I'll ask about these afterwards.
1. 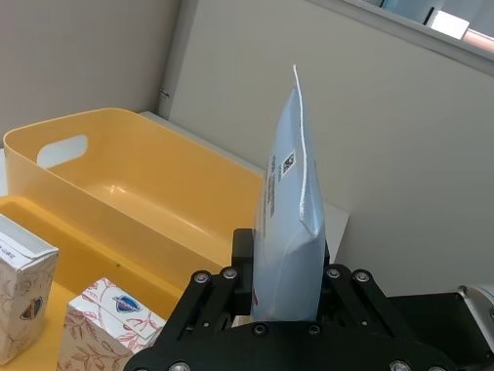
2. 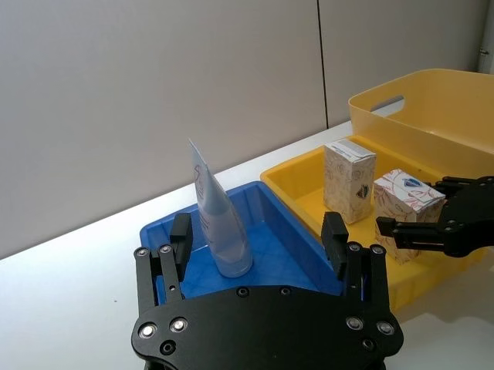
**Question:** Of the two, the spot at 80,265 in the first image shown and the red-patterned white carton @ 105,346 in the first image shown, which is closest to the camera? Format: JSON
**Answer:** {"value": "red-patterned white carton @ 105,346 in the first image shown"}

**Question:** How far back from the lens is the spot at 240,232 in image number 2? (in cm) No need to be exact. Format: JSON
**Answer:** {"value_cm": 35}

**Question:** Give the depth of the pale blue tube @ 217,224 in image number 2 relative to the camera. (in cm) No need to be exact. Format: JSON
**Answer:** {"value_cm": 32}

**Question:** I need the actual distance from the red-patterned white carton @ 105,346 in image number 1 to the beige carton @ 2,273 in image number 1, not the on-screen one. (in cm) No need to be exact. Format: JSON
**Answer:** {"value_cm": 9}

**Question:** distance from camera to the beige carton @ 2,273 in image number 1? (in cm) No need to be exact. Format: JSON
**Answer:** {"value_cm": 27}

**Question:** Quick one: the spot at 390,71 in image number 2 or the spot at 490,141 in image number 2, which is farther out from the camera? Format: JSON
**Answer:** {"value": "spot at 390,71 in image number 2"}

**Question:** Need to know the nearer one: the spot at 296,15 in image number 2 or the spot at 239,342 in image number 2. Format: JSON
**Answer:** {"value": "spot at 239,342 in image number 2"}

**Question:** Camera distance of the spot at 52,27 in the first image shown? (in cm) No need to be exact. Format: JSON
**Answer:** {"value_cm": 55}

